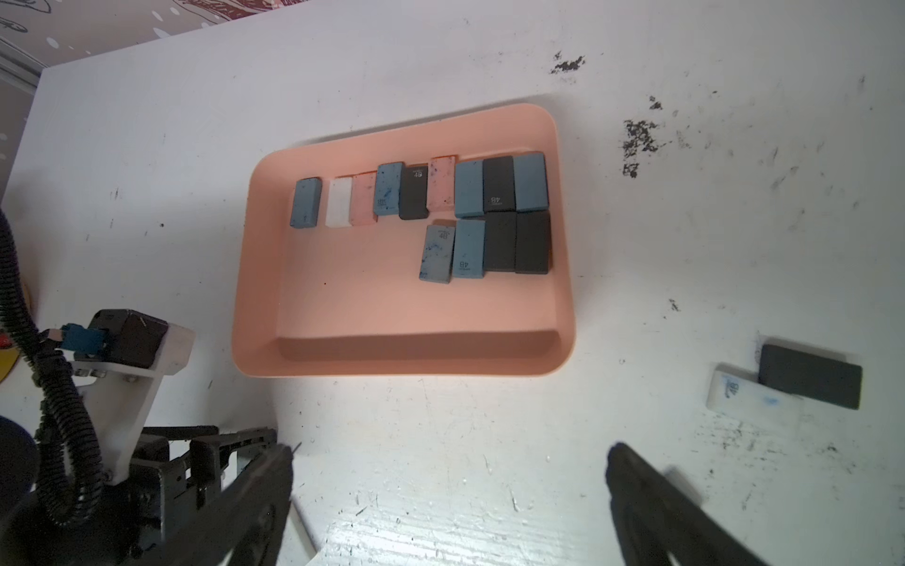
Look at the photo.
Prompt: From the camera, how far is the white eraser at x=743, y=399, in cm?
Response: Around 20.0 centimeters.

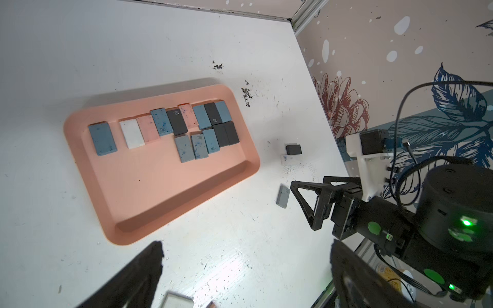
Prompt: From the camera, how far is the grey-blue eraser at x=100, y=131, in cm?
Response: Around 26.6 centimeters.

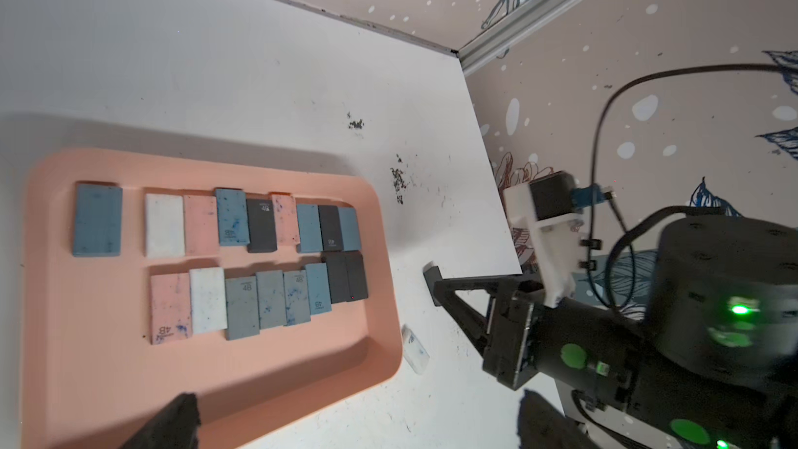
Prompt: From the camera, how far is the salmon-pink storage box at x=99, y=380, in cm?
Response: Around 20.9 centimeters.

